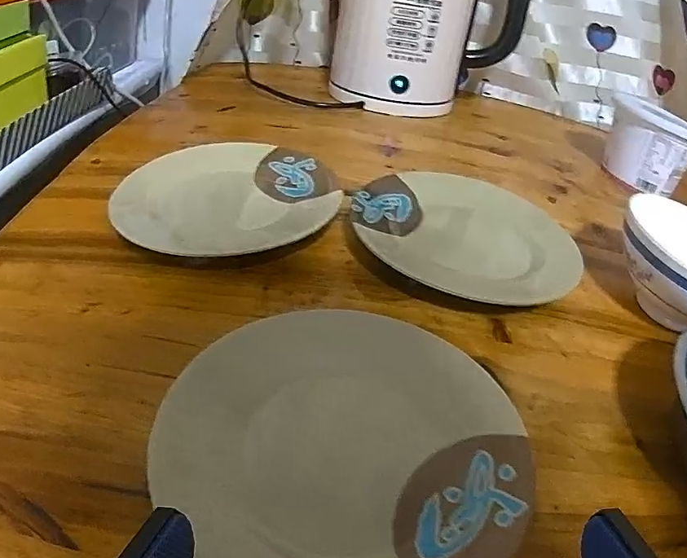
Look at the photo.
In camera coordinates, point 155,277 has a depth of 269 millimetres.
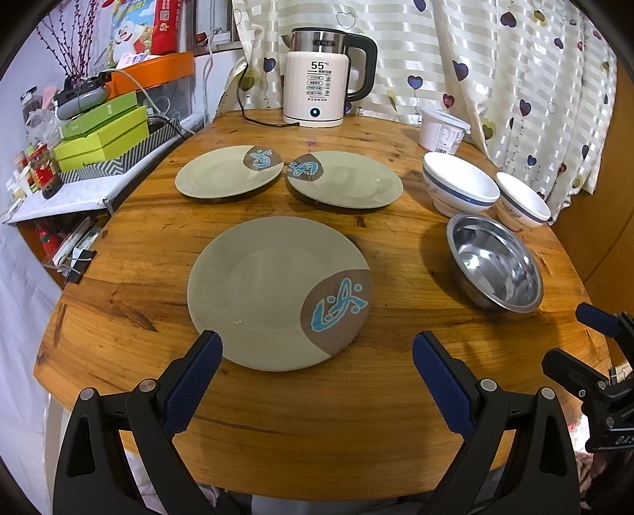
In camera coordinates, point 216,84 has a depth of 565 millimetres.
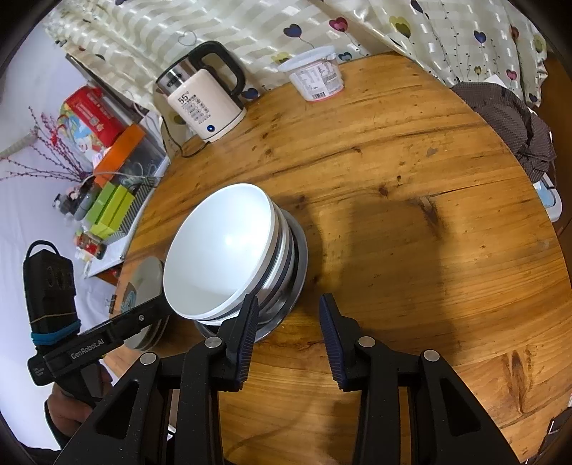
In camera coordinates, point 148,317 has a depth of 152 millimetres.
